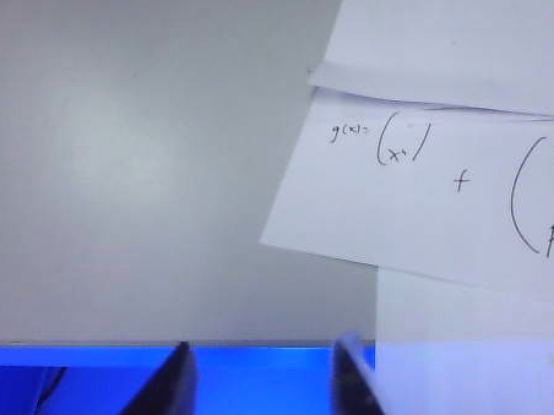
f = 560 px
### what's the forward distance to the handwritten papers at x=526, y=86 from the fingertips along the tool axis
10.9 centimeters

